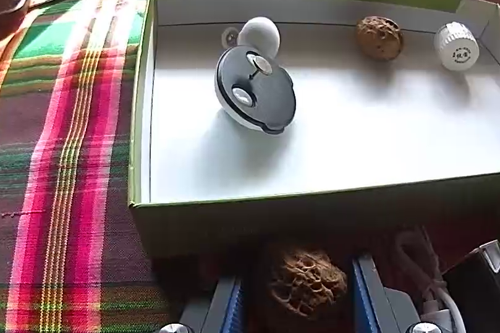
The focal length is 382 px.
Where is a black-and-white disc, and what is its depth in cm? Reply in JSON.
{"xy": [253, 89], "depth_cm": 15.7}
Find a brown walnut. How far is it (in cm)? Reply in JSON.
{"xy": [303, 288], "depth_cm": 10.4}
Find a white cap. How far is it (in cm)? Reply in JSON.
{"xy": [456, 47], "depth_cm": 21.3}
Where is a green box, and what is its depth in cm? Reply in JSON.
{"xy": [359, 198], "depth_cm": 11.6}
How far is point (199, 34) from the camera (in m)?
0.203
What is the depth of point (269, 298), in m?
0.106
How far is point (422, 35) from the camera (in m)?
0.247
